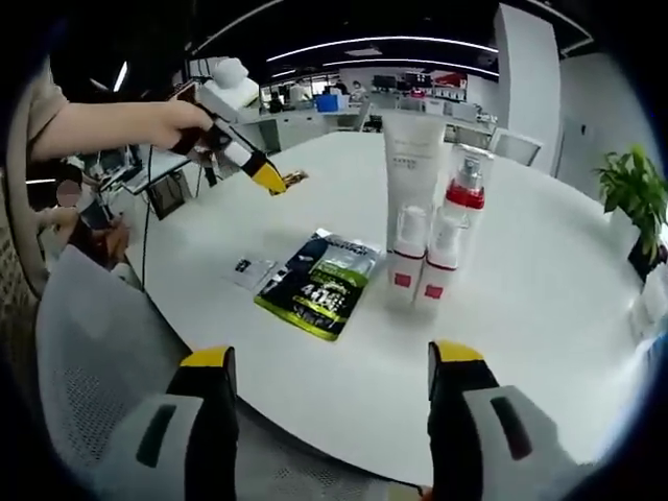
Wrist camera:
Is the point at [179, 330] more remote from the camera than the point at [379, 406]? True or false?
true

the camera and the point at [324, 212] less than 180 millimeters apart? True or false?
false

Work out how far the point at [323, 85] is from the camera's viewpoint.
4373 millimeters

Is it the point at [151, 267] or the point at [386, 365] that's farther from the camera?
the point at [151, 267]

